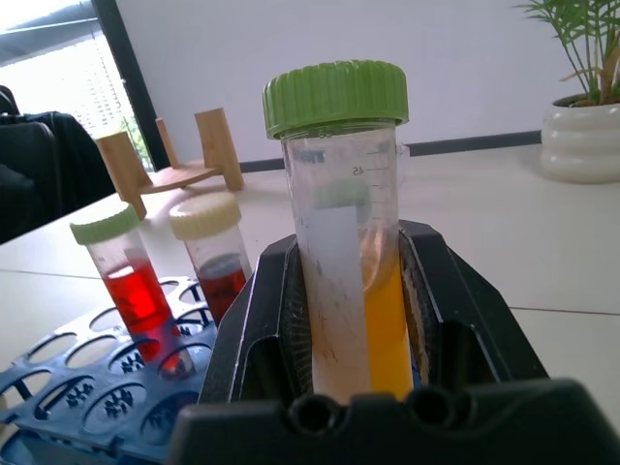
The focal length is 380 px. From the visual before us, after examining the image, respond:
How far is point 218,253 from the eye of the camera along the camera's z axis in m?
0.18

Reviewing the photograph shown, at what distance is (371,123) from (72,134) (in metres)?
1.05

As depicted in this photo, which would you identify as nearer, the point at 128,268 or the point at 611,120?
the point at 128,268

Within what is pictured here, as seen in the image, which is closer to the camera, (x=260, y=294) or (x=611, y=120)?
(x=260, y=294)

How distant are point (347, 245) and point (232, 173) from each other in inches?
23.23

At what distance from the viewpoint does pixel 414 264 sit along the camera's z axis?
76 millimetres

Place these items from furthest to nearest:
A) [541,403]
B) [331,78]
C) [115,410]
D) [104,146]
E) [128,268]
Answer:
[104,146] → [128,268] → [115,410] → [331,78] → [541,403]

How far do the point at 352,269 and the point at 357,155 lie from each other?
24 mm

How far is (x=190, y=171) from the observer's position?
26.27 inches

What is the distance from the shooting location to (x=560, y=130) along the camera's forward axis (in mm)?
380

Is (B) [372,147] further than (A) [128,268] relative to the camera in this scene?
No

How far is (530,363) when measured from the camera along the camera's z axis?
0.202 ft

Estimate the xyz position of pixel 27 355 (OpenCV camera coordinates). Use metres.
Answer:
(-0.163, 0.072, 0.220)

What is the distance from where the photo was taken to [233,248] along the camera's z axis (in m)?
0.19

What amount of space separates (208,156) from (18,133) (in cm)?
60.3

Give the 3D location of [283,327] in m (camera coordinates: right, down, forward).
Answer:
(-0.004, 0.016, 0.065)

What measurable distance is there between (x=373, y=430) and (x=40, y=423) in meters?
0.18

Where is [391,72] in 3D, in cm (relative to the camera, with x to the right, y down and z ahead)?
(1.7, -3.2, 7.6)

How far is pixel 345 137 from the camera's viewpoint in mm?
77

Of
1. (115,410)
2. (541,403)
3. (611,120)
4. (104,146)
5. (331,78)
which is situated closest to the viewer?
(541,403)

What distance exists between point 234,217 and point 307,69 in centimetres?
12.0

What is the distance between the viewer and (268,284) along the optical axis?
0.250ft

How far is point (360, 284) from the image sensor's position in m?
0.08
